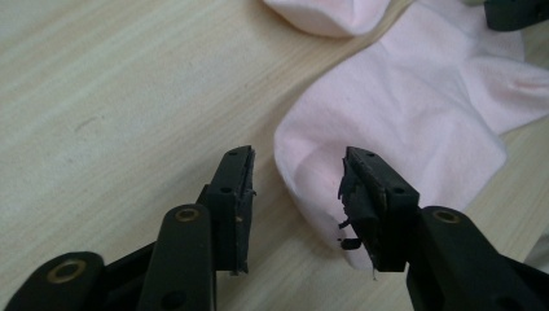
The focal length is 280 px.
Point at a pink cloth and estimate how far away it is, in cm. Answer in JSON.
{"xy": [418, 101], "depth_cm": 13.4}
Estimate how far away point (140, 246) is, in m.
0.107
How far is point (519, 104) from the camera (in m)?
0.152
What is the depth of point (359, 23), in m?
0.143
